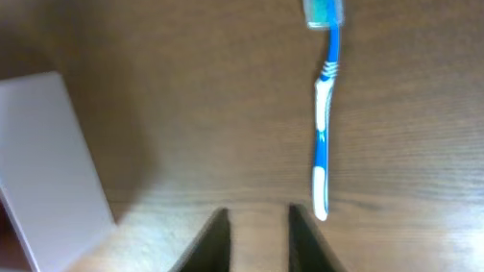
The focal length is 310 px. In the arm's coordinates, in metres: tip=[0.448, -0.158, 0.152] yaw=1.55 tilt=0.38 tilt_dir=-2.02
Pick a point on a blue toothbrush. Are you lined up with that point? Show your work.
Blue toothbrush: pixel (323, 1)
Spot straight below the gripper: (322, 102)
Error right in the image ≈ -0.003 m
Error up in the image ≈ 0.073 m
Image right, in the arm's axes = (cos(yaw), sin(yaw)) = (cos(1.55), sin(1.55)) = (0.021, 1.000)
Image up, in the arm's axes = (-sin(yaw), cos(yaw)) = (-1.000, 0.021)
Move = error right × image right + error up × image up = -0.003 × (0.021, 1.000) + 0.073 × (-1.000, 0.021) = (-0.073, -0.001) m
Goal = tip + move = (0.448, -0.158) + (-0.073, -0.001) = (0.375, -0.159) m
Distance to move = √((-0.073)² + (-0.001)²) = 0.073 m
Lined up (within 0.02 m)? 0.073 ≥ 0.02, so no
